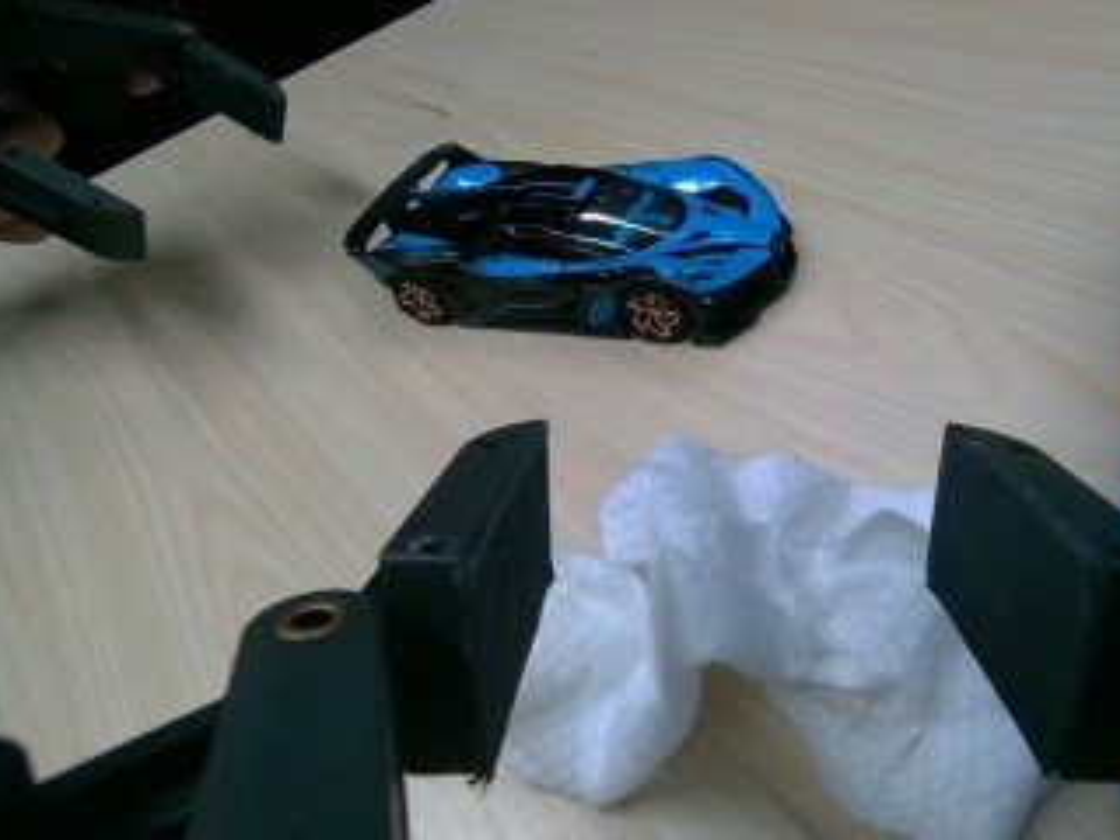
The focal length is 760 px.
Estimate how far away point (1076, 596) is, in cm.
7.1
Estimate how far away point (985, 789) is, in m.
0.130
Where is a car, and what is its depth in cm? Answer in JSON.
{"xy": [624, 250], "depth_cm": 23.2}
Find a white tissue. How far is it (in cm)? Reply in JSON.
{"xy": [754, 575], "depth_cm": 13.7}
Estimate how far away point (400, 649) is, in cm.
6.9
